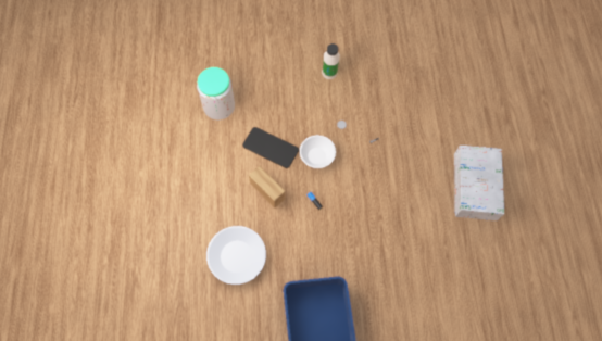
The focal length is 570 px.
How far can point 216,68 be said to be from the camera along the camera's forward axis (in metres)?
1.450

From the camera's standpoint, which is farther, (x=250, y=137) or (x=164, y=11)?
(x=164, y=11)

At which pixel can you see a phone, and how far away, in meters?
(271,147), 1.513 meters

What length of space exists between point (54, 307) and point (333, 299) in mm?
671

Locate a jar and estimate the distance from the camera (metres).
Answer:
(215,92), 1.424 metres

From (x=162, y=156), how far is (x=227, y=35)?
1.370 ft

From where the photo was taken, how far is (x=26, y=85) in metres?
1.581

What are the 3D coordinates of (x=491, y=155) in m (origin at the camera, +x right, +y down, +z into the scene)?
(0.474, -0.037, 1.462)

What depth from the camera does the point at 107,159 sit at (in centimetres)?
149.9

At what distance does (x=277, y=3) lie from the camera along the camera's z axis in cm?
170.0

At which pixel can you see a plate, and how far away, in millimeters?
(236, 254), 1405 millimeters

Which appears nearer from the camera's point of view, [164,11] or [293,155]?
[293,155]

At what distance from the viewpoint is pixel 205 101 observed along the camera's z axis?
4.794 feet

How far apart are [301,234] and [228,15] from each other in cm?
69.8

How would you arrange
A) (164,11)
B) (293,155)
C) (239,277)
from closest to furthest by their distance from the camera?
(239,277) < (293,155) < (164,11)

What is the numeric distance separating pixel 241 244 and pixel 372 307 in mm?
348

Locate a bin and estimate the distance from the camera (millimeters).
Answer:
[320, 323], 1349 millimeters

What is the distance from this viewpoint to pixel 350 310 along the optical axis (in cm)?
130.4

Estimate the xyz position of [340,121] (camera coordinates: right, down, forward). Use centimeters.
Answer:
(10.6, -13.3, 155.3)

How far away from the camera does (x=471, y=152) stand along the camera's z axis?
1465mm

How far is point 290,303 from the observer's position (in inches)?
53.70
